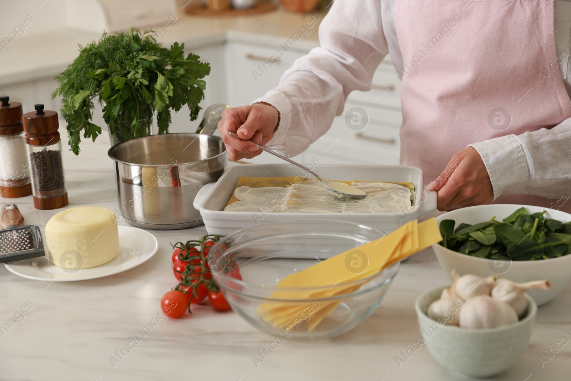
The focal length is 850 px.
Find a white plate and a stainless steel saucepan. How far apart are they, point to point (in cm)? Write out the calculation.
White plate: pixel (123, 261), depth ≈ 110.3 cm
Stainless steel saucepan: pixel (167, 175), depth ≈ 115.6 cm
Offset in the image plane ≈ 12.3 cm
Depth offset = 115.6 − 110.3 = 5.3 cm
Total distance = √(offset in the image plane² + depth offset²) = √(12.3² + 5.3²) = 13.4 cm
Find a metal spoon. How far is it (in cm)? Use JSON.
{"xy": [319, 178], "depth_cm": 121.5}
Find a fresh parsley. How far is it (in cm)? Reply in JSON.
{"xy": [128, 84], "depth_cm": 128.8}
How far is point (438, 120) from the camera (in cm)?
132.6
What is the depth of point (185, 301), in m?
0.991
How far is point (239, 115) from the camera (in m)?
1.238
